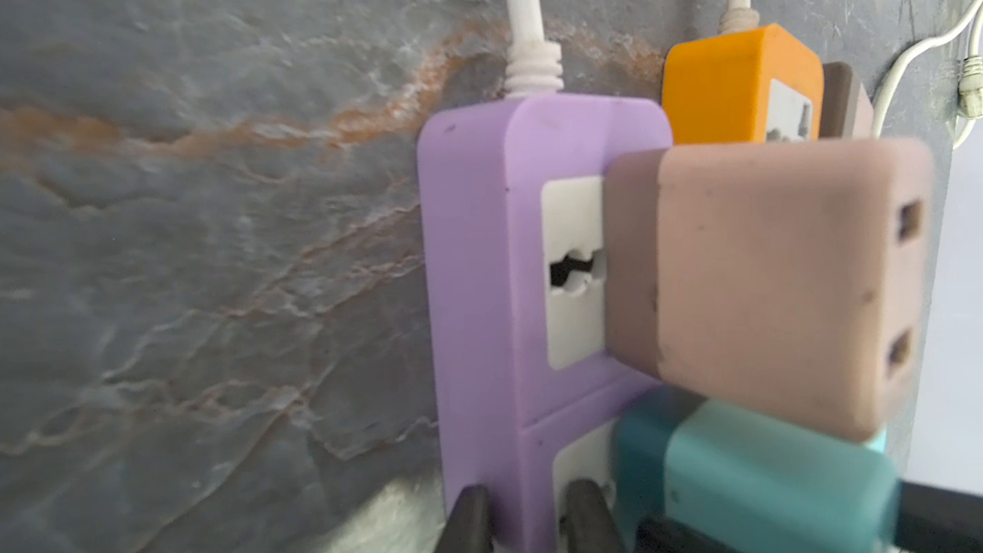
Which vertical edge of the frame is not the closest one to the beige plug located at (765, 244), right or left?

Left.

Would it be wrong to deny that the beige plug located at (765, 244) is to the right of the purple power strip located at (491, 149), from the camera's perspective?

Yes.

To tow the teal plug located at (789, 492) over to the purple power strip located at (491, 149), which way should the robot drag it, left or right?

Left.

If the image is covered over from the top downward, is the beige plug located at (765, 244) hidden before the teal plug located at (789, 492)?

Yes.

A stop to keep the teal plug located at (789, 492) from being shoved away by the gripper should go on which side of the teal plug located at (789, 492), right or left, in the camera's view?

Right.

